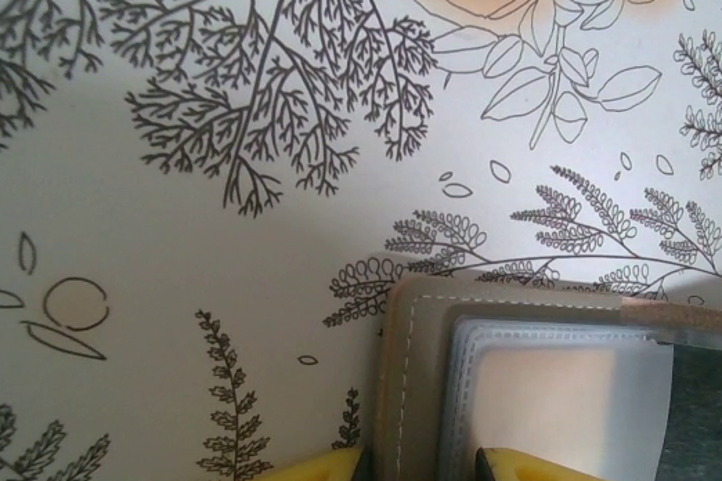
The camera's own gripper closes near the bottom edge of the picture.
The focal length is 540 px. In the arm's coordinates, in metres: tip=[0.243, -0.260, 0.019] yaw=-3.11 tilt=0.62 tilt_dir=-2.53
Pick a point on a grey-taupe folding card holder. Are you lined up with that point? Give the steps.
Grey-taupe folding card holder: pixel (547, 400)
Spot straight below the gripper: (423, 473)
Gap right in the image ≈ 0.027 m
Gap up in the image ≈ 0.009 m
Image right, in the arm's axes = (cos(yaw), sin(yaw)) = (cos(-3.11), sin(-3.11)) = (-1.000, -0.032)
Image up, in the arm's axes = (-sin(yaw), cos(yaw)) = (0.032, -1.000)
Move = gap right × image right + gap up × image up = 0.027 × (-1.000, -0.032) + 0.009 × (0.032, -1.000) = (-0.027, -0.010) m
Target = tip + move = (0.243, -0.260) + (-0.027, -0.010) = (0.216, -0.270) m
Distance to move = √((-0.027)² + (-0.010)²) = 0.029 m
Lined up (within 0.02 m)? 0.029 ≥ 0.02, so no
